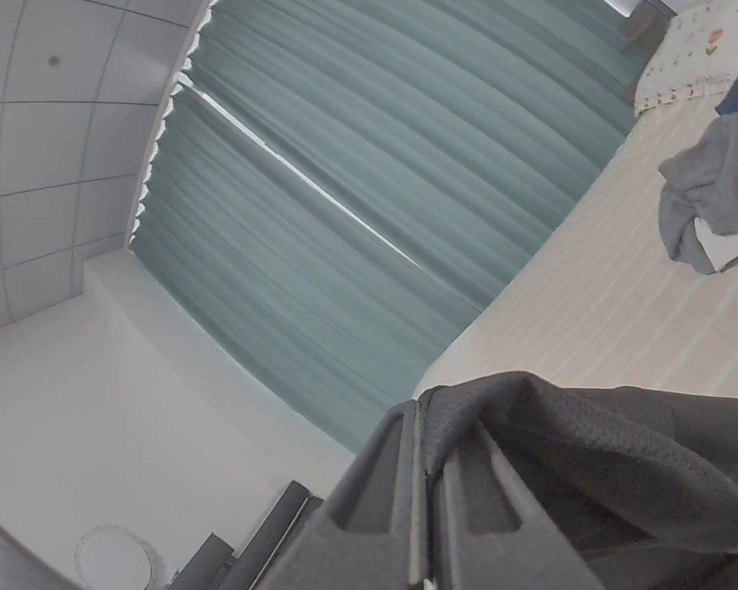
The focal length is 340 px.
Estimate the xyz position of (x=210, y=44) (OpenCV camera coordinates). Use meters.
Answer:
(-1.134, -1.604, 1.805)

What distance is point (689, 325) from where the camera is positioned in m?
0.360

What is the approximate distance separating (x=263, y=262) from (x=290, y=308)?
365mm

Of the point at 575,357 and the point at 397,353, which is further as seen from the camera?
the point at 397,353

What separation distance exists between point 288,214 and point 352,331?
2.758 feet

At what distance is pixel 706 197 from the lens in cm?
32.2

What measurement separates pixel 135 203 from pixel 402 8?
2.601m

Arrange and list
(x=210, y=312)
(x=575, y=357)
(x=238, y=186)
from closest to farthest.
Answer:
(x=575, y=357)
(x=238, y=186)
(x=210, y=312)

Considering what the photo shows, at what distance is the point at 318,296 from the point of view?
222.3cm

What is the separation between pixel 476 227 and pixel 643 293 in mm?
1232

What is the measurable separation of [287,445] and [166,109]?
265.7 cm

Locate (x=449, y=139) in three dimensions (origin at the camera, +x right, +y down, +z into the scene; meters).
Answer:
(0.394, -0.775, 1.545)

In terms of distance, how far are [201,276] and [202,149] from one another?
0.973m

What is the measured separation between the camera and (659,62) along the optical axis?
71.0 centimetres

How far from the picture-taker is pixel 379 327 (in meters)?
2.148

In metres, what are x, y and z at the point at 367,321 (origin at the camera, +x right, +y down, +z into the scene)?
(-0.011, 0.165, 2.159)

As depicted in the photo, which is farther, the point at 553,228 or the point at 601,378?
the point at 553,228

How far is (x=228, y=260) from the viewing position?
2.407 metres

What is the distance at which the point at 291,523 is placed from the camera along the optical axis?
2.165 meters

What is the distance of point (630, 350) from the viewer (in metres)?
0.463

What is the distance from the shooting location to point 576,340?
645mm

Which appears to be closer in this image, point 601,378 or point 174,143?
point 601,378

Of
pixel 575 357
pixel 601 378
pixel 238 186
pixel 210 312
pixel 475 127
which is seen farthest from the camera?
pixel 210 312
